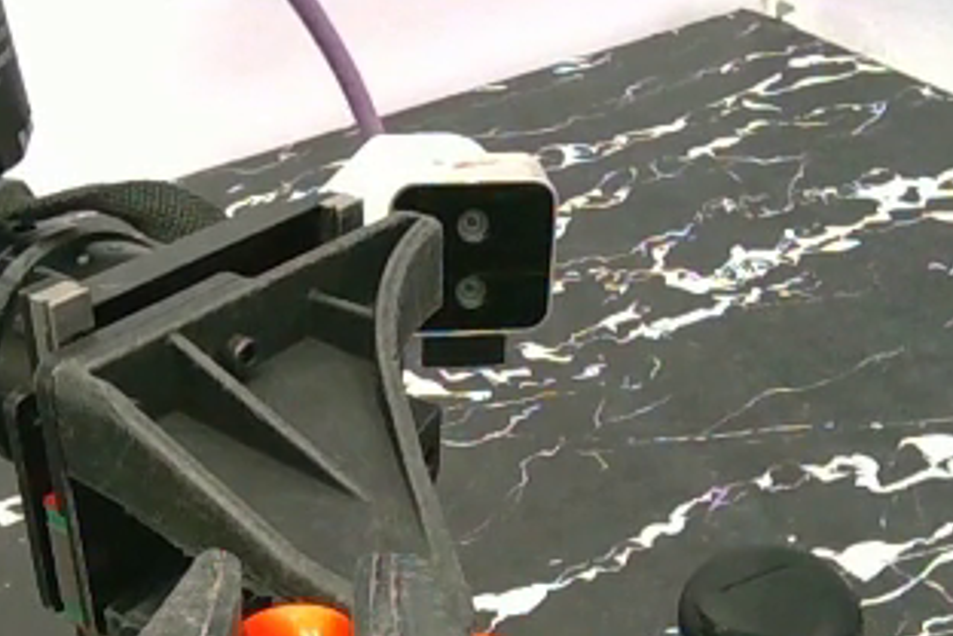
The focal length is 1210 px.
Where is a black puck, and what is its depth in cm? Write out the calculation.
Position in the image: (771, 622)
Opposite edges: (679, 623), (859, 623)
Span in the image = 859 − 679 = 180 px
Actual span ≈ 4.8 cm
Depth = focal length × actual span / span in the image = 1210 × 4.8 / 180 = 32.3 cm
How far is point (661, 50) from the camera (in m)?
0.712
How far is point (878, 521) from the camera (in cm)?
37.8
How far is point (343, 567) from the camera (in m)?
0.189
